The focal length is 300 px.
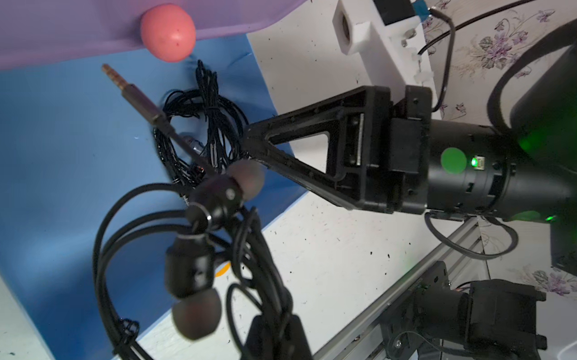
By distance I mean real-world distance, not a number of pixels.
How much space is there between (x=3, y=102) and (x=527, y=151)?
30.7 cm

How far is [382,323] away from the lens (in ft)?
1.359

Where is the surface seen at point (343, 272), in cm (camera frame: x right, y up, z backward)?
(6.6, -10.3, -37.7)

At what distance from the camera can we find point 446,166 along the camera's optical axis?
178mm

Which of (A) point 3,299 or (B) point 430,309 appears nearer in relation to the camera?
(A) point 3,299

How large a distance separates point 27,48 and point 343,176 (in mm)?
154

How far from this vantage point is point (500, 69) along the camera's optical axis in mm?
612

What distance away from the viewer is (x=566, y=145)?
0.154 meters

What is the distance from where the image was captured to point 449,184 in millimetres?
180

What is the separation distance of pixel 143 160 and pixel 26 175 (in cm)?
6.9

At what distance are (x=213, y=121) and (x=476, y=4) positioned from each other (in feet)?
2.133

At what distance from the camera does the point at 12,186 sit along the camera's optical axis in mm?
176

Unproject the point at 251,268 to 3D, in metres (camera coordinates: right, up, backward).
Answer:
(-0.012, -0.027, -0.101)

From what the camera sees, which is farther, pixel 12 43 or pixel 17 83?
pixel 17 83

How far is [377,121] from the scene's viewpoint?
0.174 metres

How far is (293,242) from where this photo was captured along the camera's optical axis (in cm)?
32.7

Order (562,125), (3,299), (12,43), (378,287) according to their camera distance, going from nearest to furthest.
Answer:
(12,43)
(562,125)
(3,299)
(378,287)

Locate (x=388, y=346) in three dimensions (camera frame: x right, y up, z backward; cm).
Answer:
(12.6, -19.6, -40.3)

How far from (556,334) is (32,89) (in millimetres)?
515

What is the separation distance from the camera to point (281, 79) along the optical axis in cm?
33.6

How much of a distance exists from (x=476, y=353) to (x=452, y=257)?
0.216 metres

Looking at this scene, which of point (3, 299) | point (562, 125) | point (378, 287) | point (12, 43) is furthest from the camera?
point (378, 287)

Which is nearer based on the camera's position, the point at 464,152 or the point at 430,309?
the point at 464,152
